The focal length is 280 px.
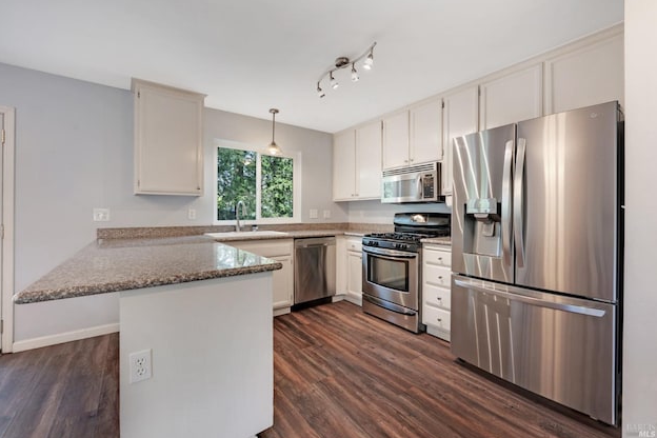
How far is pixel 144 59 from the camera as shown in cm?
226

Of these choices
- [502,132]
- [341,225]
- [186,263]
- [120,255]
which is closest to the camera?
[186,263]

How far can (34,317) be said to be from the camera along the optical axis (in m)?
2.45

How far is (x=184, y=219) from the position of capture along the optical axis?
3.16 metres

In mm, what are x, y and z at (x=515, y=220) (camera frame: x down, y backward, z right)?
(11, -1859, 1225)

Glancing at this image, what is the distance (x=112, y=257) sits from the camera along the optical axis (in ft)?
5.10

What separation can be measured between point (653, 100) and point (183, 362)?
7.37 feet

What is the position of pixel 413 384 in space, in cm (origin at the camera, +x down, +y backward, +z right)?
(115, -196, 59)

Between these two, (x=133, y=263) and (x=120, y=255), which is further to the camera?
(x=120, y=255)

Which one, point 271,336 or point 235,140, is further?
point 235,140

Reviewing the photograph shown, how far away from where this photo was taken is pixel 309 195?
13.7 ft

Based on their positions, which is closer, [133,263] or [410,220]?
[133,263]

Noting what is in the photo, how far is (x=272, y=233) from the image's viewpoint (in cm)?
334

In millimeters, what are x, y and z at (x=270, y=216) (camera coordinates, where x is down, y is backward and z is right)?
(-34, -3880, -808)

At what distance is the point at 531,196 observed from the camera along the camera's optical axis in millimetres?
1811

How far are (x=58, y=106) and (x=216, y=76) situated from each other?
4.81 ft

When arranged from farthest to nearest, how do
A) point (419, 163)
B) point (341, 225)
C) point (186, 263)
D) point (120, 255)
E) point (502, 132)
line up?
point (341, 225) > point (419, 163) > point (502, 132) > point (120, 255) > point (186, 263)

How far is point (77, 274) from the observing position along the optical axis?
113 centimetres

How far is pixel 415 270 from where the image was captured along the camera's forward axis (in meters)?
2.77

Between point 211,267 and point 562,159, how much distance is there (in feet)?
6.73

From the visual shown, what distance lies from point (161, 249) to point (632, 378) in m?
2.57

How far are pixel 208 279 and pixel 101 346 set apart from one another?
2.10m

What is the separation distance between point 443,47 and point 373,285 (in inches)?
92.0
